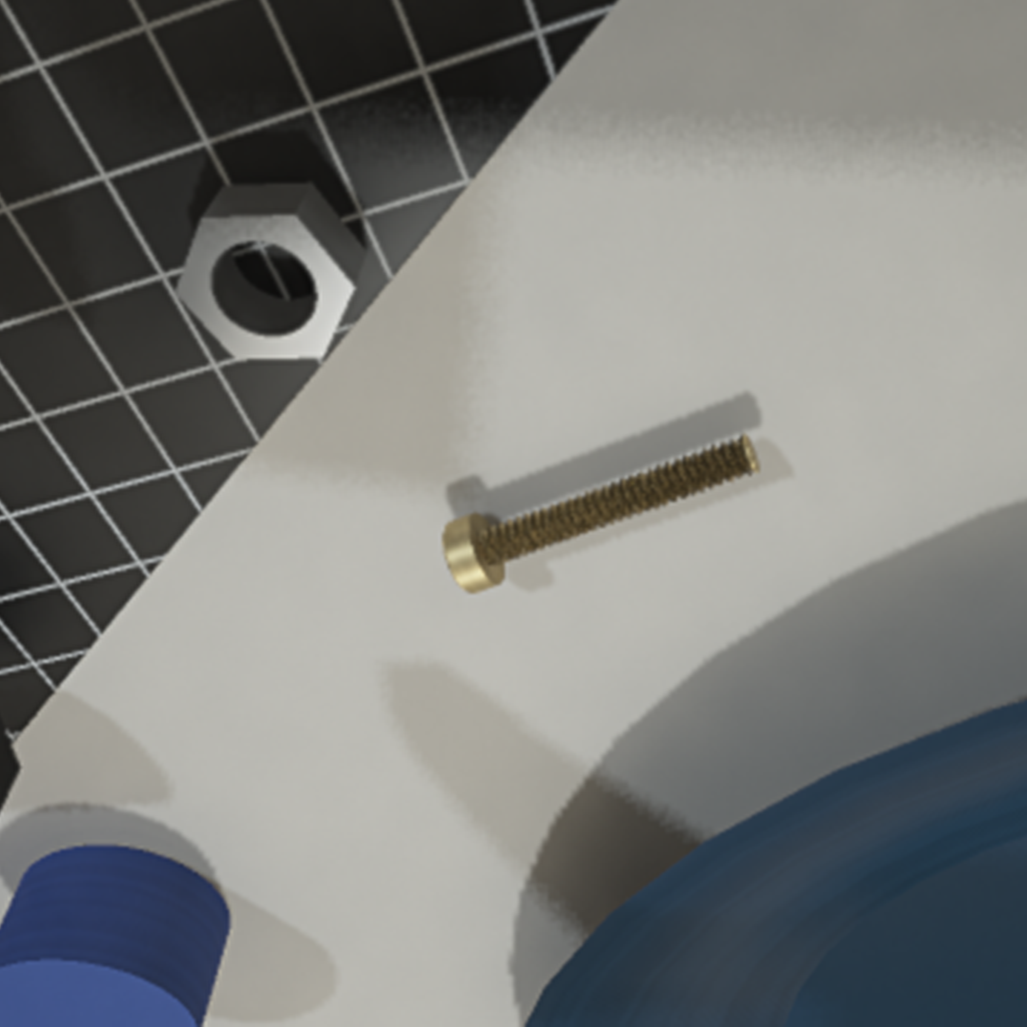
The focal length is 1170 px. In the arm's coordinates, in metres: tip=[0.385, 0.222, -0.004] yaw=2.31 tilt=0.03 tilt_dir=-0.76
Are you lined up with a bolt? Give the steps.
Bolt: pixel (606, 503)
Spot straight below the gripper: (567, 482)
Error right in the picture: about 0.004 m
Error up in the picture: about 0.002 m
Picture right, in the arm's axes = (cos(yaw), sin(yaw)) = (cos(2.31), sin(2.31)) = (-0.674, 0.739)
Picture up, in the arm's axes = (-sin(yaw), cos(yaw)) = (-0.739, -0.674)
Move = error right * picture right + error up * picture up = 0.004 * (-0.674, 0.739) + 0.002 * (-0.739, -0.674) = (-0.004, 0.002) m
New position = tip + move = (0.385, 0.222) + (-0.004, 0.002) = (0.381, 0.224) m
Length of the move = sqrt((-0.004)^2 + 0.002^2) = 0.004 m
Lined up (within 0.02 m)? 0.004 < 0.02, so yes
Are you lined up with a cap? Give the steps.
Cap: pixel (104, 945)
Spot straight below the gripper: (567, 482)
Error right in the picture: about -0.068 m
Error up in the picture: about -0.075 m
Picture right, in the arm's axes = (cos(yaw), sin(yaw)) = (cos(2.31), sin(2.31)) = (-0.674, 0.739)
Picture up, in the arm's axes = (-sin(yaw), cos(yaw)) = (-0.739, -0.674)
Move = error right * picture right + error up * picture up = -0.068 * (-0.674, 0.739) + (-0.075) * (-0.739, -0.674) = (0.101, 0.000) m
New position = tip + move = (0.385, 0.222) + (0.101, 0.000) = (0.486, 0.222) m
Length of the move = sqrt(0.101^2 + 0.000^2) = 0.101 m
Lined up (within 0.02 m)? 0.101 >= 0.02, so no
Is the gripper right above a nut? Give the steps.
Nut: pixel (259, 311)
Spot straight below the gripper: (567, 482)
Error right in the picture: about -0.033 m
Error up in the picture: about 0.025 m
Picture right, in the arm's axes = (cos(yaw), sin(yaw)) = (cos(2.31), sin(2.31)) = (-0.674, 0.739)
Picture up, in the arm's axes = (-sin(yaw), cos(yaw)) = (-0.739, -0.674)
Move = error right * picture right + error up * picture up = -0.033 * (-0.674, 0.739) + 0.025 * (-0.739, -0.674) = (0.004, -0.041) m
New position = tip + move = (0.385, 0.222) + (0.004, -0.041) = (0.389, 0.181) m
Length of the move = sqrt(0.004^2 + (-0.041)^2) = 0.041 m
Lined up (within 0.02 m)? 0.041 >= 0.02, so no
